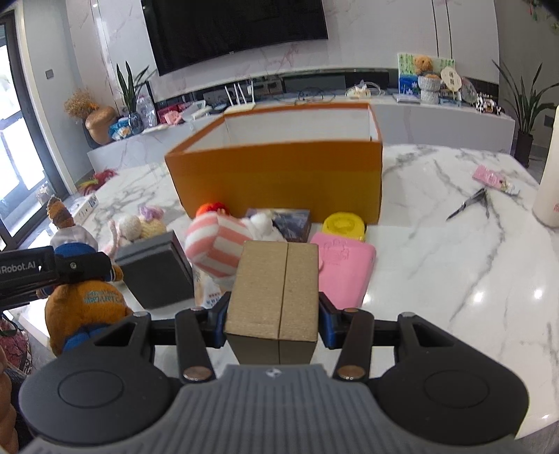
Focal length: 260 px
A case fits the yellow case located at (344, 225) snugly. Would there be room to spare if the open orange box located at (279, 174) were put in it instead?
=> no
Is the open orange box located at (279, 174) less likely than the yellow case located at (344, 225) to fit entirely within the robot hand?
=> yes
